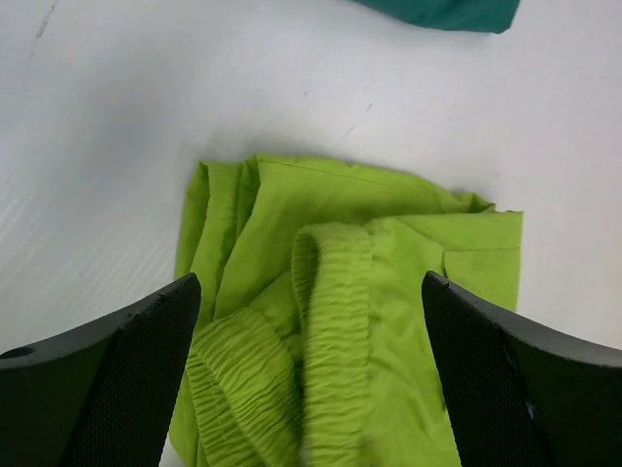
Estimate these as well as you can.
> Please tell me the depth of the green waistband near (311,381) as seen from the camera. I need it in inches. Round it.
8 inches
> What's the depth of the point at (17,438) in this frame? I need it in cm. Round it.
6 centimeters
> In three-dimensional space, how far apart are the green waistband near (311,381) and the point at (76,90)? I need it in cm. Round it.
21 centimeters
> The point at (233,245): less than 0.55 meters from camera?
yep
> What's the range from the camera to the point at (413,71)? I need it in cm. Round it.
33 centimeters
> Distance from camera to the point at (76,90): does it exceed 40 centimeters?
nope
